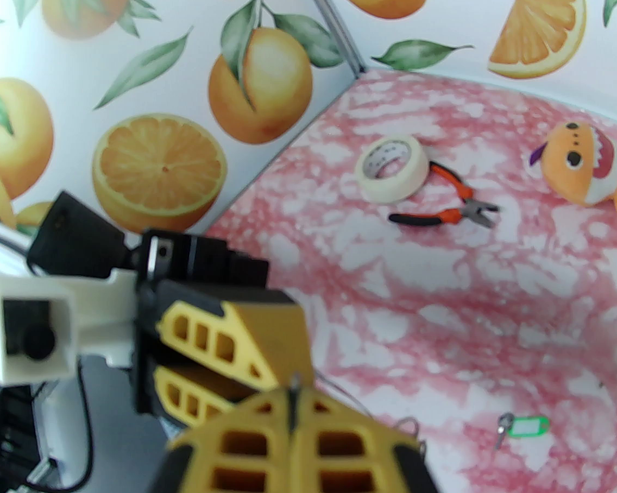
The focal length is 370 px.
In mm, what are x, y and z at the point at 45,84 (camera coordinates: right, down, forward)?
(-485, -295, 476)

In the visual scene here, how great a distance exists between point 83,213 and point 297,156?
573 millimetres

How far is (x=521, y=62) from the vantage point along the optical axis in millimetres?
502

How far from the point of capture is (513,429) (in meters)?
0.288

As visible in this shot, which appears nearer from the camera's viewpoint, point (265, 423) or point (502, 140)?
point (265, 423)

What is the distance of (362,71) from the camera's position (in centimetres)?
87.3

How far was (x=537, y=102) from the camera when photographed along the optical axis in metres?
0.500

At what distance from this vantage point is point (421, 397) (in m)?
0.362

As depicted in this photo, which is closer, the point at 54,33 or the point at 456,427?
the point at 456,427

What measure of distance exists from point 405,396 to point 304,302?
0.205 m

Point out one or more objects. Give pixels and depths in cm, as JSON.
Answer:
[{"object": "green key", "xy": [524, 426], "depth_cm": 28.3}]

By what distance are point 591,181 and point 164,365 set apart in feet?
1.474

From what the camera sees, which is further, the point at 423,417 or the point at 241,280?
the point at 423,417

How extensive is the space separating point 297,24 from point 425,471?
882 millimetres

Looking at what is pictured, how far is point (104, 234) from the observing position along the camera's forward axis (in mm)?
202

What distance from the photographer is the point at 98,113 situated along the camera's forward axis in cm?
57.1

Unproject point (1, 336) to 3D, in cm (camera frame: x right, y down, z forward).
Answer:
(-11.0, 3.5, 8.9)

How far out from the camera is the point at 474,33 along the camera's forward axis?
1.748ft
